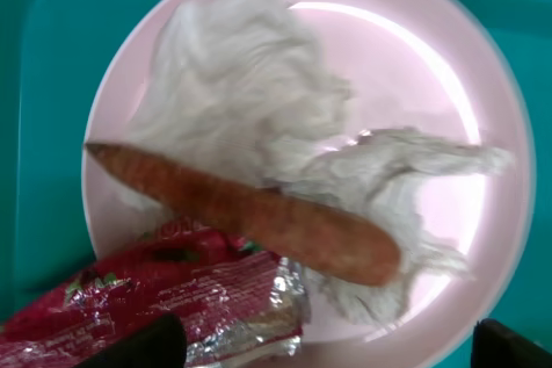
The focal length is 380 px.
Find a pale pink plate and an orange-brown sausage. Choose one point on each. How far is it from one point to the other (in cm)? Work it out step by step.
Pale pink plate: at (413, 52), depth ≈ 16.4 cm
Orange-brown sausage: at (310, 232), depth ≈ 14.2 cm
Offset in the image plane ≈ 8.8 cm
Depth offset = 16.4 − 14.2 = 2.2 cm
Total distance = √(offset in the image plane² + depth offset²) = √(8.8² + 2.2²) = 9.1 cm
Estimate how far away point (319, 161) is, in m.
0.169
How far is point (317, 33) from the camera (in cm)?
16.0
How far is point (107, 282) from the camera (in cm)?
12.7
